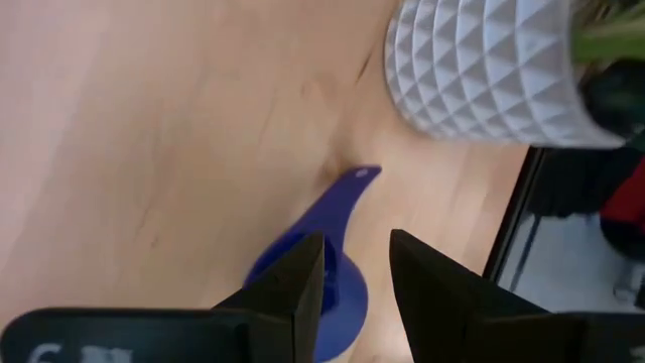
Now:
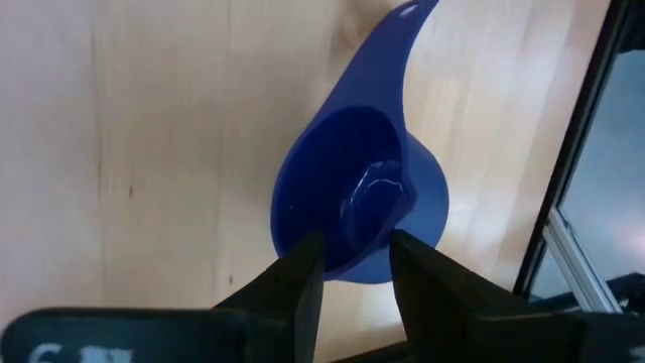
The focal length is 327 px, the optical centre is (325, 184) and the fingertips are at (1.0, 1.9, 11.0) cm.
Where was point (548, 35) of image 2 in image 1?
[470, 200]
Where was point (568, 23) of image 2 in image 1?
[484, 195]
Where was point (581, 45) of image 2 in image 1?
[493, 212]
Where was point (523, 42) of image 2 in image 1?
[451, 202]
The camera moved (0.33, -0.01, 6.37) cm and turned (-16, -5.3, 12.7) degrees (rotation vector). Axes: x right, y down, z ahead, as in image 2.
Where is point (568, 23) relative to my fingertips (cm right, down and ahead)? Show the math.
In image 1: (484, 195)
Lens distortion: small
Corrected for the turn = (484, 195) rotated by (16, 5.3, -12.7) degrees = (520, 58)
Parallax in x = 520 − 568 = -48 px
Pixels from centre = 520 − 325 = 195 px
Depth = (focal length × move right − pixels from centre × move ahead) / parallax = (327 × 0.33 − 195 × 6.37) / (-48) = (107.91 − 1242.15) / (-48) = -1134.24 / (-48) = 23.6 cm
Right of the camera ≈ 17.8 cm
Down from the camera ≈ -11.7 cm
Offset = (right, down, depth) − fingertips = (17.8, -11.7, 23.6) − (1.0, 1.9, 11.0) = (16.8, -13.6, 12.6) cm
Would the fingertips close on that exact spot? no
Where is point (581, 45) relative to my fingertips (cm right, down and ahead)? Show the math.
In image 1: (493, 212)
Lens distortion: small
Corrected for the turn = (493, 212) rotated by (16, 5.3, -12.7) degrees = (531, 74)
Parallax in x = 531 − 581 = -50 px
Pixels from centre = 531 − 325 = 206 px
Depth = (focal length × move right − pixels from centre × move ahead) / parallax = (327 × 0.33 − 206 × 6.37) / (-50) = (107.91 − 1312.22) / (-50) = -1204.31 / (-50) = 24.1 cm
Right of the camera ≈ 19.1 cm
Down from the camera ≈ -10.3 cm
Offset = (right, down, depth) − fingertips = (19.1, -10.3, 24.1) − (1.0, 1.9, 11.0) = (18.1, -12.2, 13.1) cm
Would the fingertips close on that exact spot? no
